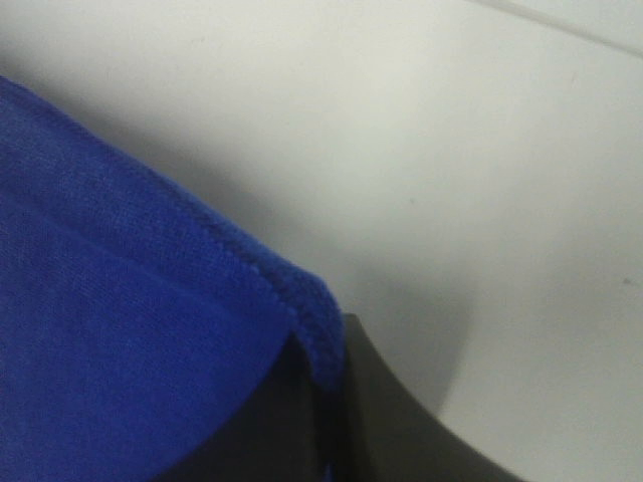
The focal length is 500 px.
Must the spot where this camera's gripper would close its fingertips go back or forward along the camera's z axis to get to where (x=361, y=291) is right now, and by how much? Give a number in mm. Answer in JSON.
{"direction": "forward", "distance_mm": 90}

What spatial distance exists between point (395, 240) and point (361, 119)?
55 millimetres

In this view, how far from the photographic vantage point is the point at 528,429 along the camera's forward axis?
19.6cm

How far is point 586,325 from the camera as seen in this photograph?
0.648 ft

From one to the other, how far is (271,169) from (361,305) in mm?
72

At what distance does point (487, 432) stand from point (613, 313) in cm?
6.7

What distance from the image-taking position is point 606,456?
0.626ft

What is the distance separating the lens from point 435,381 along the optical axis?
0.665ft

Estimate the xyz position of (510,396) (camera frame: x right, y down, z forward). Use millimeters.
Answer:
(74, 67, 198)

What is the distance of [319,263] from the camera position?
0.705 feet

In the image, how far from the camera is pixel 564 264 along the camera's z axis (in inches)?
7.95

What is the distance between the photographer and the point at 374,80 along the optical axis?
0.22 metres

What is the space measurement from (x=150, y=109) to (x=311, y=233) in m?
0.10

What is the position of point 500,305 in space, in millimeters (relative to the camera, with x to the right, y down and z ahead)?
(72, 33, 203)

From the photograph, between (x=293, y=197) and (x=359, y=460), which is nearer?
(x=359, y=460)

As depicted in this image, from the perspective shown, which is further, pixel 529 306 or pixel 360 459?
pixel 529 306

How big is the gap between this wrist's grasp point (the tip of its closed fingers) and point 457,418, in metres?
0.11

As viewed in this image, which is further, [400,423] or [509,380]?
[509,380]

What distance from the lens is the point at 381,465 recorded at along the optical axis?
6.3cm

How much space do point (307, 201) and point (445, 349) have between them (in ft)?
0.28

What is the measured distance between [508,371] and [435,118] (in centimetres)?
10.8

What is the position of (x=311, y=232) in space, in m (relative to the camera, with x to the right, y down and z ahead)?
(-0.004, 0.004, 0.217)

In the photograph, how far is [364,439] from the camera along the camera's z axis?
0.231 feet

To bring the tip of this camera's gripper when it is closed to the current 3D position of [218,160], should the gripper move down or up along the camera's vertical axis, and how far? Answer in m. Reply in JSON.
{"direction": "up", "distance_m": 0.060}

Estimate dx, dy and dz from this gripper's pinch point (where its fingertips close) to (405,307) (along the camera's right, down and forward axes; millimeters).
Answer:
(34, 3, 87)
